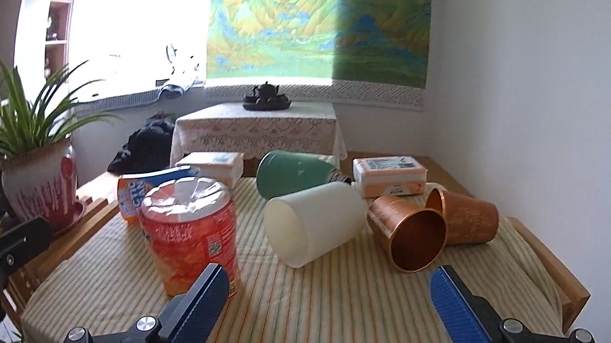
The green cup at (283, 171) from the white cup at (308, 222), distance? Reply in plain English. -> The distance from the green cup at (283, 171) to the white cup at (308, 222) is 13.7 cm.
How long do you think the white cup at (308, 222) is? Reply in plain English. -> A ruler laid along the white cup at (308, 222) would read about 11.4 cm.
The white cup at (308, 222) — how wide is it in reality? Reply in plain English. -> The white cup at (308, 222) has a width of 6.8 cm.
the depth at the green cup at (283, 171)? Reply in plain English. -> The distance from the camera to the green cup at (283, 171) is 37.5 cm.
Range to the white cup at (308, 222)? Reply in plain English. -> The white cup at (308, 222) appears at a camera distance of 25.8 cm.
